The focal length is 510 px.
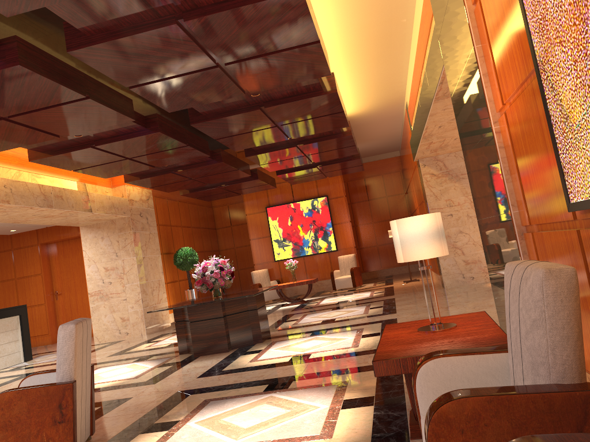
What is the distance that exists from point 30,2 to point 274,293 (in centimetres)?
1210

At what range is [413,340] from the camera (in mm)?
3052

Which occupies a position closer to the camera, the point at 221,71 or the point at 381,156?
the point at 221,71

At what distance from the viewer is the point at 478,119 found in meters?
3.90

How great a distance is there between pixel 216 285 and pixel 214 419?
3795mm

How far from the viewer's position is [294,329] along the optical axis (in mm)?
8324

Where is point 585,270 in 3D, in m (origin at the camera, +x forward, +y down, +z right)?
(2.47, 0.34, 1.40)

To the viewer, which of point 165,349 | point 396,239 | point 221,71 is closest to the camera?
point 396,239

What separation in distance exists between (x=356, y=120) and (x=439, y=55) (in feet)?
24.3

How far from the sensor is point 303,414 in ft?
12.4

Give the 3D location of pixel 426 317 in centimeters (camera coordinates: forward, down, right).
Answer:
(716, 165, 185)

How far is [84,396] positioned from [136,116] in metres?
4.38

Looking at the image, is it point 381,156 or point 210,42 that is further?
point 381,156

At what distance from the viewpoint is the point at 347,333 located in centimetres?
702

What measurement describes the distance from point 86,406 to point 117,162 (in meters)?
5.58

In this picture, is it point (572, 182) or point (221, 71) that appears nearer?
point (572, 182)

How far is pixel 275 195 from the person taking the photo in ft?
52.8

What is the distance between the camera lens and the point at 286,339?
7396mm

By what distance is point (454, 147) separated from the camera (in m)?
10.0

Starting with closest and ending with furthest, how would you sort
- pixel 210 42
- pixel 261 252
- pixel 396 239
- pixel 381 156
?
pixel 396 239 → pixel 210 42 → pixel 261 252 → pixel 381 156

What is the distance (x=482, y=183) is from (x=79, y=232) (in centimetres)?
1181

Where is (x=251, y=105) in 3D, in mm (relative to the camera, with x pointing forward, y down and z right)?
(7237, -1348, -617)

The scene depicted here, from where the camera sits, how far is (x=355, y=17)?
271 inches
